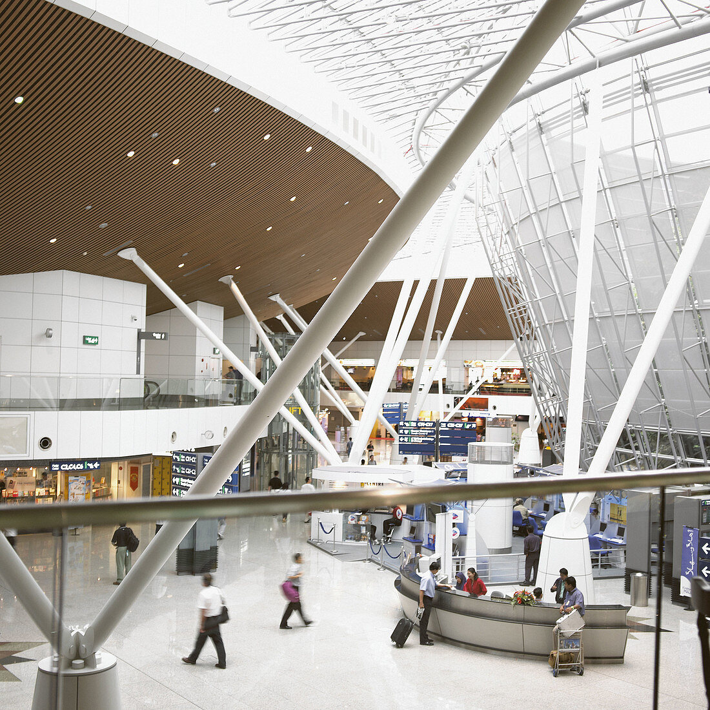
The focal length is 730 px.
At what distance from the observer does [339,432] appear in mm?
64375

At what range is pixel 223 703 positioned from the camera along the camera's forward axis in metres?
2.48

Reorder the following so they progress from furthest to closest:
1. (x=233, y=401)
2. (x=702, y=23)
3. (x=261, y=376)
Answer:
(x=261, y=376) > (x=233, y=401) > (x=702, y=23)

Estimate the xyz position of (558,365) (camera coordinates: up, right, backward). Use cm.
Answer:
(-45, 884, -3150)

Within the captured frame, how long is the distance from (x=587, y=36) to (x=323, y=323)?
24.1m

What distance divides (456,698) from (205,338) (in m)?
40.2

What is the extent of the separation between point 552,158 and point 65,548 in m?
28.1

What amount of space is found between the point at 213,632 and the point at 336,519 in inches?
22.8

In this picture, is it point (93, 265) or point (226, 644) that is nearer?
point (226, 644)

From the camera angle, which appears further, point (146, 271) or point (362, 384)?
point (362, 384)

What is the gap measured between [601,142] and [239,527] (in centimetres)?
2623

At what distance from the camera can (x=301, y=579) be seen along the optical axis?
8.67ft

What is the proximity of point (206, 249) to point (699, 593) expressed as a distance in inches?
1179

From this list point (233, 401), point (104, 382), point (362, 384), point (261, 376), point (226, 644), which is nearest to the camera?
point (226, 644)

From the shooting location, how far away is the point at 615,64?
24453mm

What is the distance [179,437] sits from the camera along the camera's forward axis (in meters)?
30.3

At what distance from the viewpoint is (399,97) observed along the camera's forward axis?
25.9m

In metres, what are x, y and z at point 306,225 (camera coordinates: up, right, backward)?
(5.81, -2.18, -32.50)

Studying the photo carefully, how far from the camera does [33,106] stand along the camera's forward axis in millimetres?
16094

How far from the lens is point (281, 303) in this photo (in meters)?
47.9

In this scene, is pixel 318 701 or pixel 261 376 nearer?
pixel 318 701

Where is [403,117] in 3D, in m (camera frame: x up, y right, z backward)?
(9.51, 1.93, -29.12)

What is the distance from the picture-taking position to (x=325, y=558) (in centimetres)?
273
